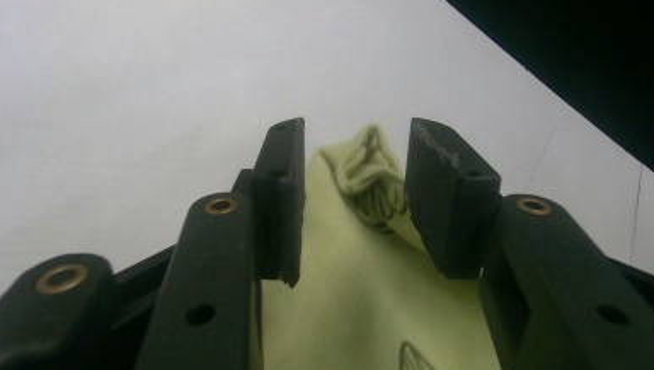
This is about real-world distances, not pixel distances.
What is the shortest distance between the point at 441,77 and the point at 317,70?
11.5 centimetres

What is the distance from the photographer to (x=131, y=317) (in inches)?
2.47

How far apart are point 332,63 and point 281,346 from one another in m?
0.187

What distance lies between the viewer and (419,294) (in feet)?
0.584

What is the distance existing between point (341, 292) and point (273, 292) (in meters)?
0.031

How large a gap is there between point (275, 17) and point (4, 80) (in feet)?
0.523

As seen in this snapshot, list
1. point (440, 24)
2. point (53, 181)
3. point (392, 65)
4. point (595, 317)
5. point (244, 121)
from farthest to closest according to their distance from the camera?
point (440, 24), point (392, 65), point (244, 121), point (53, 181), point (595, 317)

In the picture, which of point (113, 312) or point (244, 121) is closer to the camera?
point (113, 312)

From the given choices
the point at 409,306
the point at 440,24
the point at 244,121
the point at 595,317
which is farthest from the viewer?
the point at 440,24

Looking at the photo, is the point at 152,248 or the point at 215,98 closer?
the point at 152,248

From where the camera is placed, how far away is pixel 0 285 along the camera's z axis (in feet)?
0.404

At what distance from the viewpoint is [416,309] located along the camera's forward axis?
0.173m

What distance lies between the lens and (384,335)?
16.1 centimetres

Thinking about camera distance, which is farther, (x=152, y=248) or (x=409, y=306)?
(x=409, y=306)

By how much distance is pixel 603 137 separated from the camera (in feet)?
1.156

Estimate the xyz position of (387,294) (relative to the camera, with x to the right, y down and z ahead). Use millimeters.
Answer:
(28, 51, 171)

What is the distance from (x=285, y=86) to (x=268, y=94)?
0.015m

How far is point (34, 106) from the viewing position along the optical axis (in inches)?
6.29

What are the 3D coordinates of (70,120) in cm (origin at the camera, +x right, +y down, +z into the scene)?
(-11.3, -2.8, 16.3)

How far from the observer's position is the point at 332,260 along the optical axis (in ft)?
0.554

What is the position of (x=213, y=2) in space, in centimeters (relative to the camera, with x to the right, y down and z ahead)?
(-7.4, -11.9, 24.2)

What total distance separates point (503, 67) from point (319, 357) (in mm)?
326

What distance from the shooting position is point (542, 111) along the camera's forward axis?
335mm
